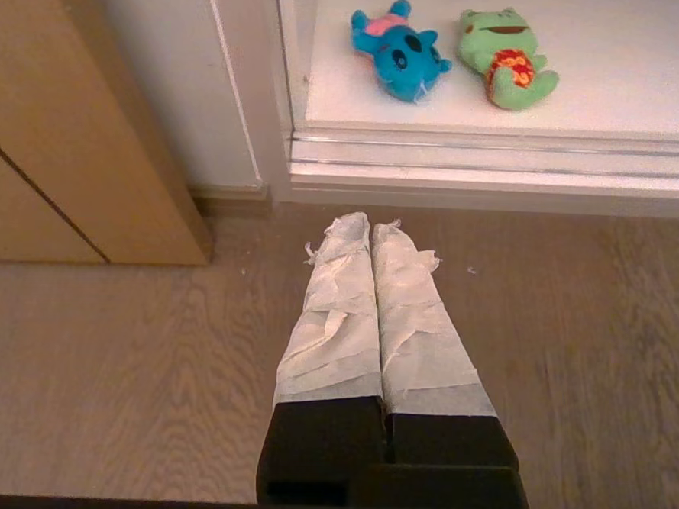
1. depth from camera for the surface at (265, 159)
~73.8 cm.
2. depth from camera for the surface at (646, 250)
~82.6 cm.
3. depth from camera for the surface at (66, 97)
~43.6 cm.
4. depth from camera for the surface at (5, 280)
~78.5 cm.
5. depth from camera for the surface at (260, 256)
~81.0 cm.
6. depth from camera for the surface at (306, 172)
~80.0 cm.
